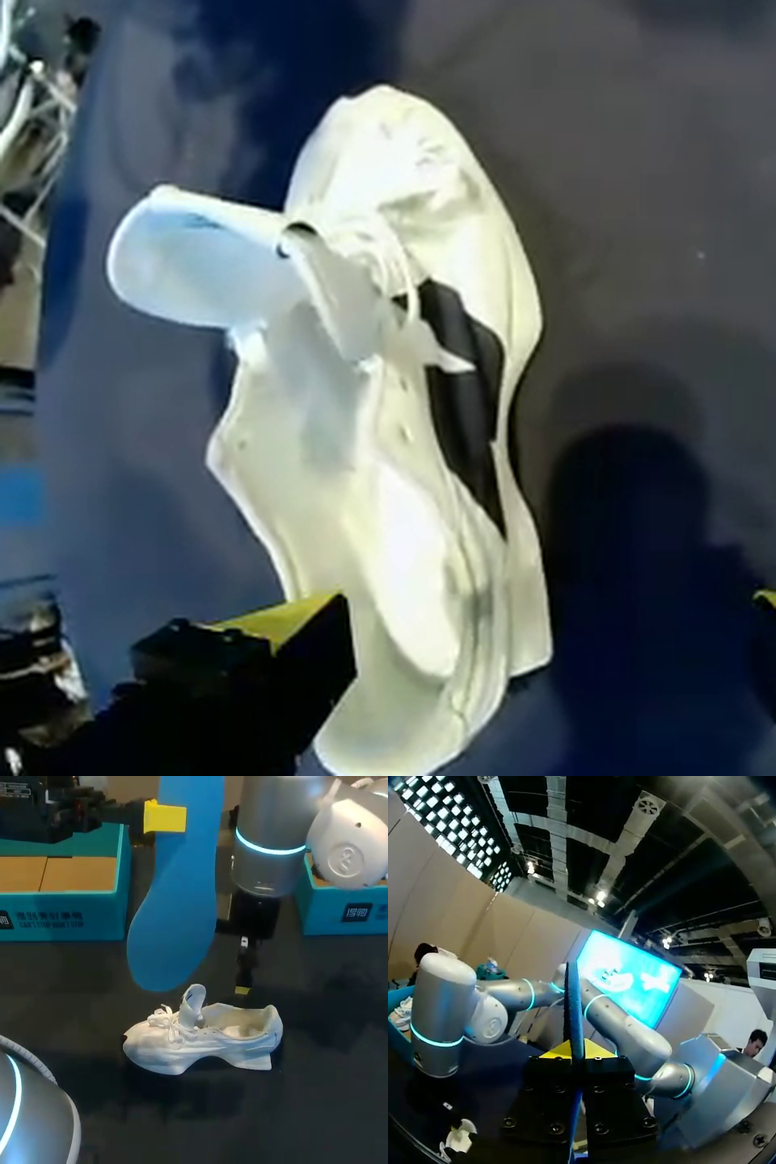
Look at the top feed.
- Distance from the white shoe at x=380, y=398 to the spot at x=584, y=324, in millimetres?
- 127 mm
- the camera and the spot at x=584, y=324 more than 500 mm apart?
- no
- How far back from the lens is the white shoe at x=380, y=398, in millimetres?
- 158 mm
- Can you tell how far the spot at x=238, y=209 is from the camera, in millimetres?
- 110 mm
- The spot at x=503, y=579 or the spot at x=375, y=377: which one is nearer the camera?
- the spot at x=375, y=377
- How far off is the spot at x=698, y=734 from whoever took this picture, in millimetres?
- 199 mm
